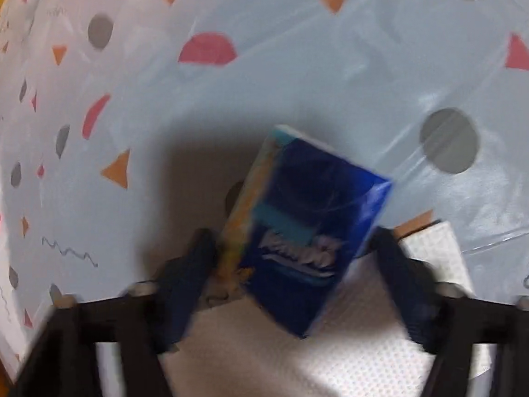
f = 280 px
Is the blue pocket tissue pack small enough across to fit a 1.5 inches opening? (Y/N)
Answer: N.
